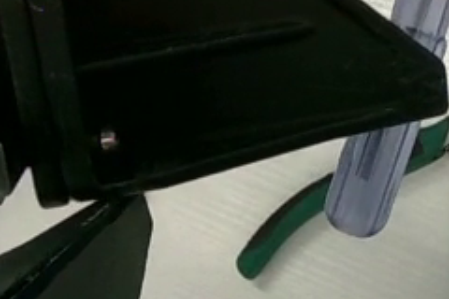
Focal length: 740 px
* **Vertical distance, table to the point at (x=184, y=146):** 21.7 cm
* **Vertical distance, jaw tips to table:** 20.0 cm
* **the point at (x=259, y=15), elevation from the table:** 21.7 cm
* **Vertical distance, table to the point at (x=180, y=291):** 0.0 cm
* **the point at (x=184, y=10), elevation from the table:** 22.6 cm
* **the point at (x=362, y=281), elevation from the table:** 0.0 cm
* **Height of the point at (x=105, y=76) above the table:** 23.2 cm
